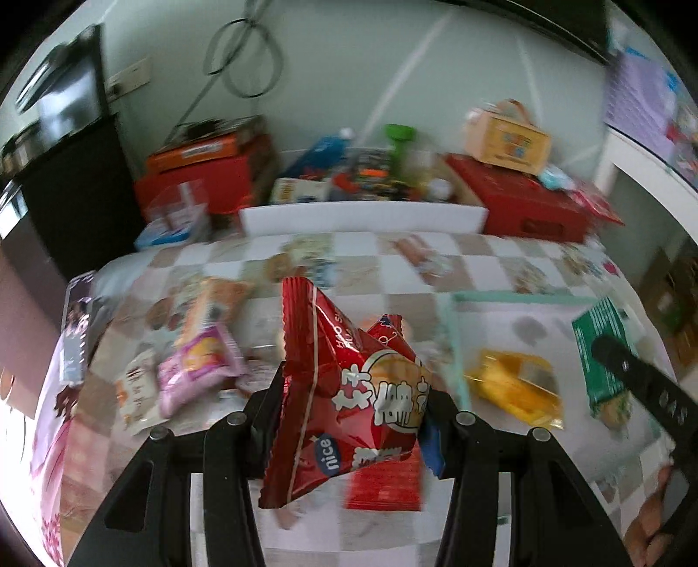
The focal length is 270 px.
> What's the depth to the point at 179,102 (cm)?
It's about 44.1 centimeters away.
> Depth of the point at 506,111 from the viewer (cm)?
Close to 46.3 centimeters.
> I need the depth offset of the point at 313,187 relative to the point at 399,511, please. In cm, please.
Something like 32.7 centimeters.
